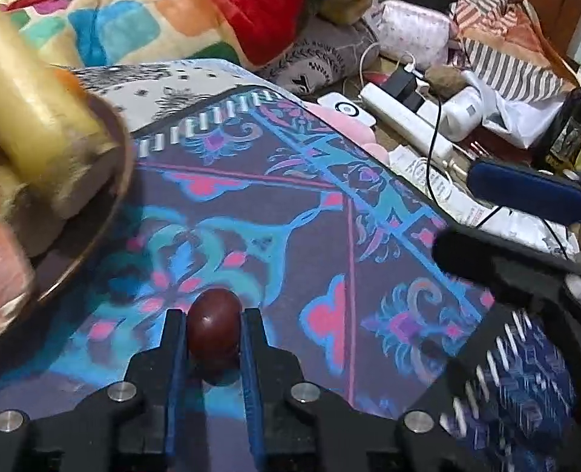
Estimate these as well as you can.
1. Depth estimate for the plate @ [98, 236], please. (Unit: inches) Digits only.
4.9
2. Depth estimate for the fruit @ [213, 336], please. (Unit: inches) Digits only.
4.4
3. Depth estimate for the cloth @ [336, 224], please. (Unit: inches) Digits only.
6.9
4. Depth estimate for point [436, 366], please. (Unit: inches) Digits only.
5.4
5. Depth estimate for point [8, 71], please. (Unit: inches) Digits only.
3.8
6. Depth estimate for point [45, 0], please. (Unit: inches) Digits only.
21.4
